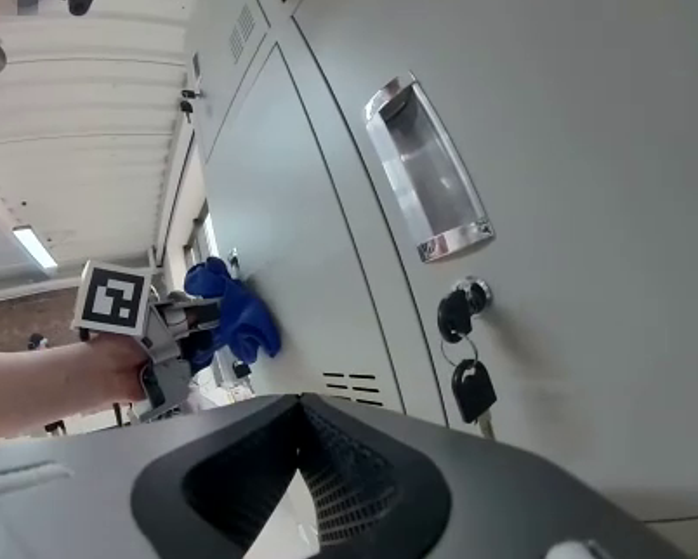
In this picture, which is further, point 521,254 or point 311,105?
point 311,105

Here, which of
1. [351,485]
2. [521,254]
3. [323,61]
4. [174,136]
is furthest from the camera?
[174,136]

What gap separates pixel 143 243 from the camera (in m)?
3.35

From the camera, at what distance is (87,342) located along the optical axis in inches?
6.65

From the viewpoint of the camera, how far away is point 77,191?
1.69 m

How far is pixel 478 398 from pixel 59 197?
3.38m

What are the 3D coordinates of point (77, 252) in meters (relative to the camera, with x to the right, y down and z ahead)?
(-3.952, -0.368, 2.615)

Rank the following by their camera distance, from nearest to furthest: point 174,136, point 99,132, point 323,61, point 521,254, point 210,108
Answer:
point 521,254 < point 323,61 < point 210,108 < point 99,132 < point 174,136

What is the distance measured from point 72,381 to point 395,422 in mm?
272

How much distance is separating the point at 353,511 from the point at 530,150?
0.16 m

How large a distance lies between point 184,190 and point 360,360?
2818 mm

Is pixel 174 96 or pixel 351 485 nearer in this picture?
pixel 351 485

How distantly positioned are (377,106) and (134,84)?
213.5cm

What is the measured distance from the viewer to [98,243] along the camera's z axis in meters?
2.71

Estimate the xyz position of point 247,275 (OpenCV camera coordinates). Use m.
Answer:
(-0.132, -0.005, 0.324)

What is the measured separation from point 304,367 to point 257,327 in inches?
2.76

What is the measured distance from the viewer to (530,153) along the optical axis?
0.332ft

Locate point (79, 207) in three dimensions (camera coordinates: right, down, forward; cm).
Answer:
(-288.8, -77.9, 188.2)

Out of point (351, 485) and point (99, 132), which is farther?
point (99, 132)

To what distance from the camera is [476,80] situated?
0.11 metres

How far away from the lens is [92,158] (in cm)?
148.9

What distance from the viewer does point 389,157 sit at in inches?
5.92

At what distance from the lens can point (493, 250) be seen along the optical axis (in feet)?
0.40
